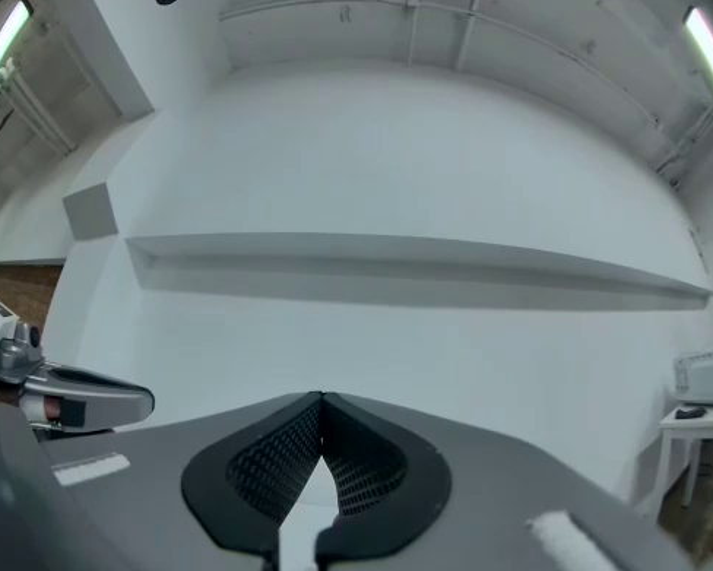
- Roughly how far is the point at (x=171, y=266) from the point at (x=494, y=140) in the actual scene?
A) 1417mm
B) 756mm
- A
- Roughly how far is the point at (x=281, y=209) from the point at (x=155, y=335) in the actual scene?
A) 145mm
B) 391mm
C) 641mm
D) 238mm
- C
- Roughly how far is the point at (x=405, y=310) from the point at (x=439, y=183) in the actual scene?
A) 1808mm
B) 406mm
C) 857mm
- B
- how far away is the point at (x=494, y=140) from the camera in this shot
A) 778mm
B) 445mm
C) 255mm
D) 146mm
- A
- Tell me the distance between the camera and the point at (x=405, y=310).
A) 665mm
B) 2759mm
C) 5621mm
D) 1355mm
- A
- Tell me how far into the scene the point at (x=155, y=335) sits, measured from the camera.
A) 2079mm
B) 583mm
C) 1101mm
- B
